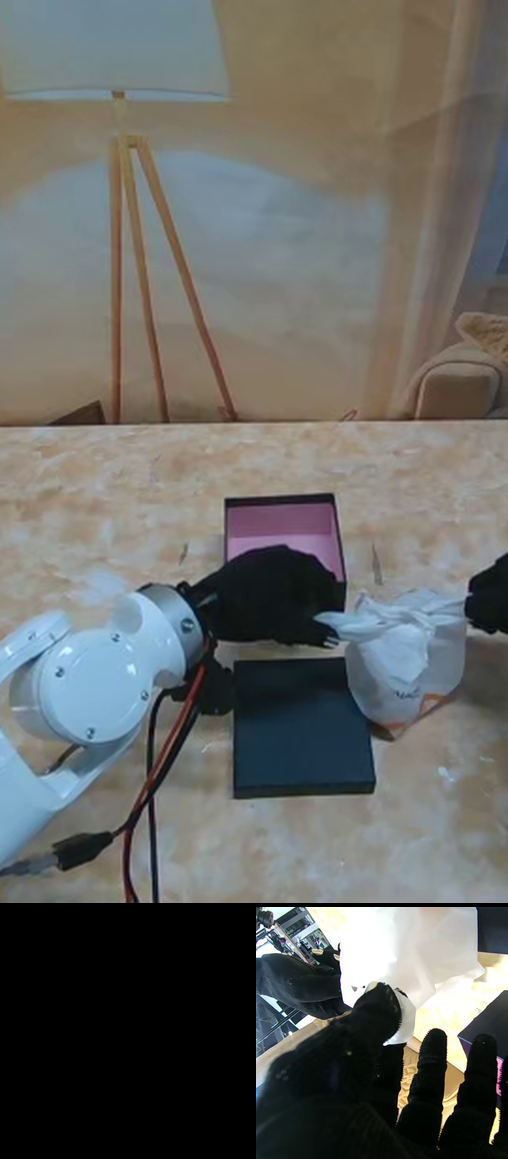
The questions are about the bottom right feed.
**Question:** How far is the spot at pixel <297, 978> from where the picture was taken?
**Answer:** 21.7 cm

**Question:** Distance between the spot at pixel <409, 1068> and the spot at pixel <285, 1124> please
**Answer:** 58.1 cm

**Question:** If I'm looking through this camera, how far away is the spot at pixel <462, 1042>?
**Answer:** 18.9 cm

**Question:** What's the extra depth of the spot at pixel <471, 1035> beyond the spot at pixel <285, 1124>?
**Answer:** 13.2 cm

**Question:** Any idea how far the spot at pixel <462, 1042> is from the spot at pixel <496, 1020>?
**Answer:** 3.8 cm

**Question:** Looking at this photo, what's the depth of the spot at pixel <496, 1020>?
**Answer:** 17.5 cm

